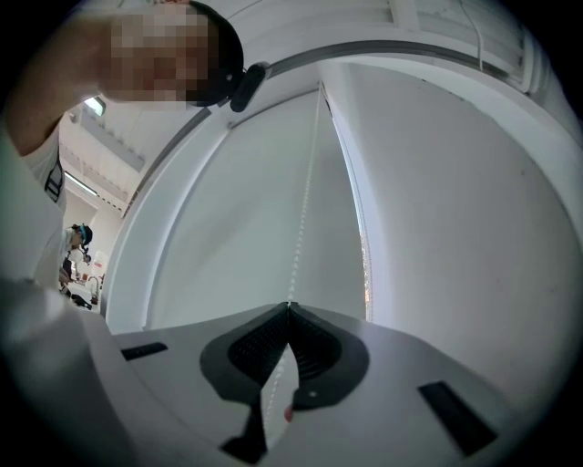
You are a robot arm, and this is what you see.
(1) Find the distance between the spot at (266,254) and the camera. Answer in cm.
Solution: Roughly 27.8 centimeters.
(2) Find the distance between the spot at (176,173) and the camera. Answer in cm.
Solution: Roughly 54.7 centimeters.
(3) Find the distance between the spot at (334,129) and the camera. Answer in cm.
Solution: Roughly 37.8 centimeters.
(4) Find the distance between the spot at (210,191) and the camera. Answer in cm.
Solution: Roughly 48.9 centimeters.
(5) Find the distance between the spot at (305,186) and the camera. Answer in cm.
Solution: Roughly 31.1 centimeters.
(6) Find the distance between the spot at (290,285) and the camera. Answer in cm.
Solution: Roughly 23.2 centimeters.
